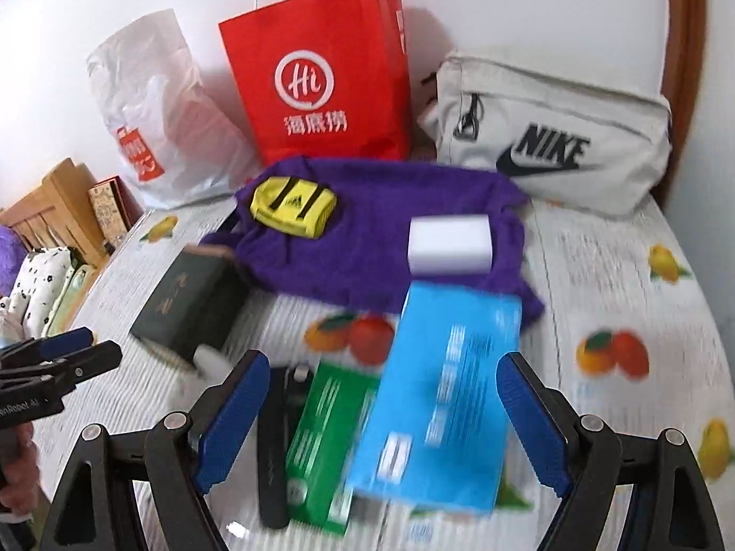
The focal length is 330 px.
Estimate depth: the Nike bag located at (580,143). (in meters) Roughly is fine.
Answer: 0.32 meters.
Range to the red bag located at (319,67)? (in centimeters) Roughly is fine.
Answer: 35 centimeters.
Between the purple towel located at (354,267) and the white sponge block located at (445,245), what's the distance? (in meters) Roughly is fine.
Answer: 0.10 meters.
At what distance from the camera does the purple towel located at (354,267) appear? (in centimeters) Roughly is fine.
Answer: 33 centimeters.
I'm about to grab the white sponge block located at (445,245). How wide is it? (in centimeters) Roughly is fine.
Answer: 8 centimeters.
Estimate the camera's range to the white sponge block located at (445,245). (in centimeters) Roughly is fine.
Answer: 30 centimeters.
